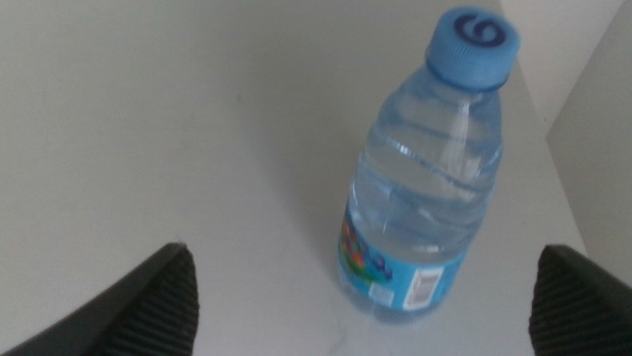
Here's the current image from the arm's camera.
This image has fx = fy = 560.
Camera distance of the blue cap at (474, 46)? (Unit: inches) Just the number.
8.0

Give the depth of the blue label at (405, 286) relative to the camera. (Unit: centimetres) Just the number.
26.3

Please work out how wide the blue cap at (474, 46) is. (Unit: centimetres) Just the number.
3.1

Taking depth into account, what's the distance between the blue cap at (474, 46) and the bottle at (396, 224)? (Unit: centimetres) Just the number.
8.8

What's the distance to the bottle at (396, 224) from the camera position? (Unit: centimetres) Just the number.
24.9

